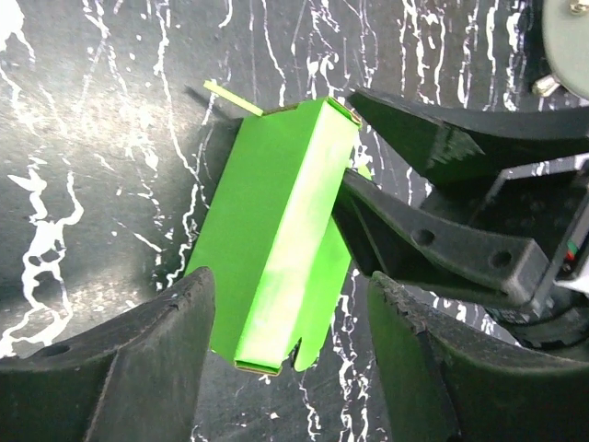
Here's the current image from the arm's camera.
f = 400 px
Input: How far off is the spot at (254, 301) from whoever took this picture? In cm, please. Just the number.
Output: 17.1
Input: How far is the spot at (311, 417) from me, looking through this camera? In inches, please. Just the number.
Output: 12.2
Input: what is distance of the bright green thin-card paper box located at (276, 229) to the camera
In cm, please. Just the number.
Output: 17.8
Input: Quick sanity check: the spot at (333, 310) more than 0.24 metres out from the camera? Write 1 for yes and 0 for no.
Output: 1
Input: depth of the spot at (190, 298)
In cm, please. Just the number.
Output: 11.3
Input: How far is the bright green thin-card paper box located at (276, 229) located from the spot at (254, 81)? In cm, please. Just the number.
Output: 11.6
